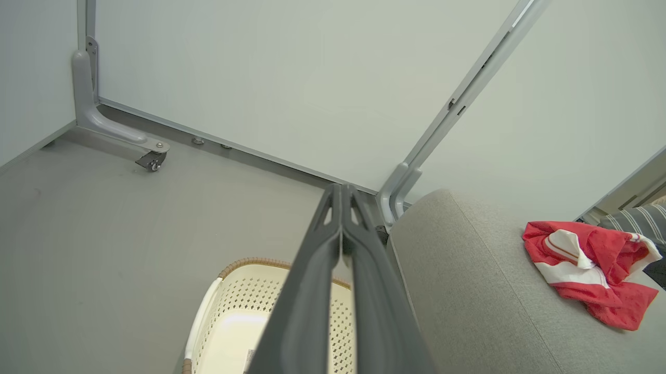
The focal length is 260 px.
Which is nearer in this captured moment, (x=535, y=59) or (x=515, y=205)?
(x=535, y=59)

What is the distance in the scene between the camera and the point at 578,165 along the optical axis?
101.2 centimetres

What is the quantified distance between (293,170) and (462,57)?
2.207 ft

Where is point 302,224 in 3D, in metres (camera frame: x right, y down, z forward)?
(-0.099, 0.143, 0.800)

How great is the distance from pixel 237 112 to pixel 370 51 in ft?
1.395

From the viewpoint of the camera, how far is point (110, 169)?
0.637 meters

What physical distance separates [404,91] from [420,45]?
0.419 feet

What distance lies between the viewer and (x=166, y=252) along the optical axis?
0.552m

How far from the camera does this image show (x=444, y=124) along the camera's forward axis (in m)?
0.855

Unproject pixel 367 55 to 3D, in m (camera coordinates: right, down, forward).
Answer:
(0.093, -0.341, 0.704)

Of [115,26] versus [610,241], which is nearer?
[610,241]

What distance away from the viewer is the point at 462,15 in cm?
66.4

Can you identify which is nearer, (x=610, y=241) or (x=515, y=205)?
(x=610, y=241)

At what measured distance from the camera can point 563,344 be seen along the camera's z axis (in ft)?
1.203

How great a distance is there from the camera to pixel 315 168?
0.911m

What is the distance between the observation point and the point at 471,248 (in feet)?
1.718

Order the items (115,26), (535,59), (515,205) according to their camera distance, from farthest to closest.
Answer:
1. (515,205)
2. (535,59)
3. (115,26)

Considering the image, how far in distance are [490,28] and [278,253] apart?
33.28 inches

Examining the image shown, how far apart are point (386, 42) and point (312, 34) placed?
199 millimetres

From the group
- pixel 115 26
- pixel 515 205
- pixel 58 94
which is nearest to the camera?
pixel 58 94

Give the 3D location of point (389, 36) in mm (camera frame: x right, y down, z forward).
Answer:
(150, -382, 680)

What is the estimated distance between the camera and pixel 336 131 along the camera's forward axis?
835 millimetres

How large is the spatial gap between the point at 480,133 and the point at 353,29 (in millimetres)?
560
